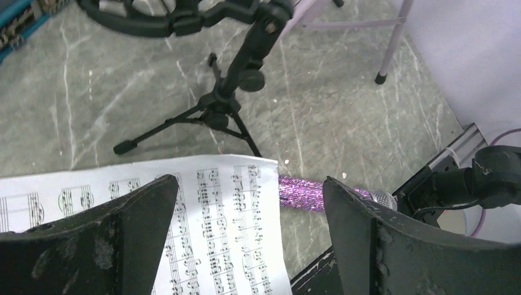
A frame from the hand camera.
If the gripper were lined up over the loose white sheet-music page located at (208,227) but meant to reach the purple glitter microphone located at (300,192), which way should it shift in the image, left or right?
Answer: right
In a mirror-image copy of this picture, where would the purple glitter microphone located at (300,192) be relative to the loose white sheet-music page located at (208,227): right or left?
Answer: left
